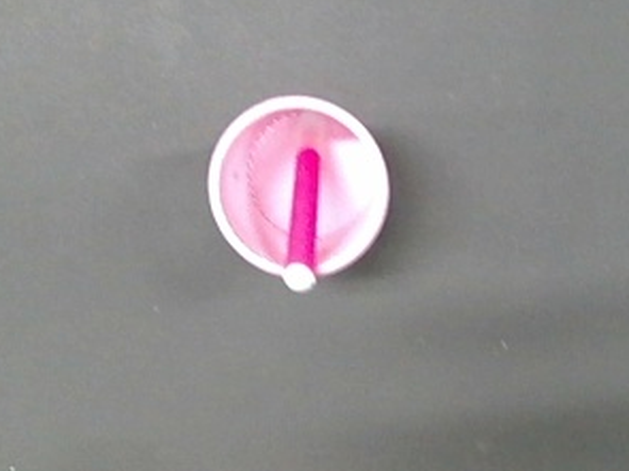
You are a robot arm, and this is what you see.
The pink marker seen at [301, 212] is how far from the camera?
43.7 cm.
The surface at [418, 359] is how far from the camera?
52.9 cm.
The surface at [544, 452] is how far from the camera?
53.1 cm.
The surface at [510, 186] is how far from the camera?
51.0 cm.
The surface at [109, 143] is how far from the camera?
52.4 cm.
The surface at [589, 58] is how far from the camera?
49.6 cm.
